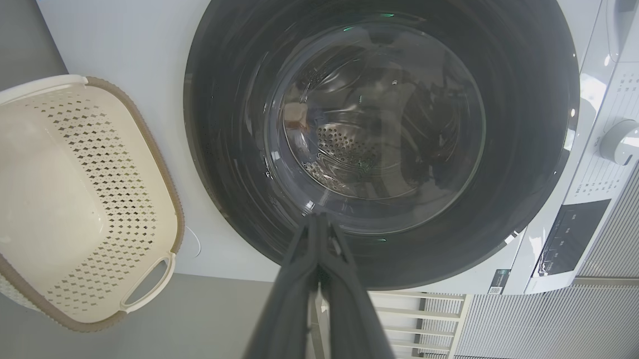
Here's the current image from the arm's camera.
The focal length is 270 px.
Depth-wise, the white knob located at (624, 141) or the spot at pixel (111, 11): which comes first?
The white knob located at (624, 141), by the look of it.

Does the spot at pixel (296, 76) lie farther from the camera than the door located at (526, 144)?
Yes.

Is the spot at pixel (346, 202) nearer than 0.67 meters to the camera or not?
Yes.

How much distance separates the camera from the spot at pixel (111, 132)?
The depth is 395 millimeters.

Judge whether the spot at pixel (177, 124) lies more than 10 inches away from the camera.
Yes.

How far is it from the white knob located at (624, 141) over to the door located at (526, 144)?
It's about 124 millimeters.

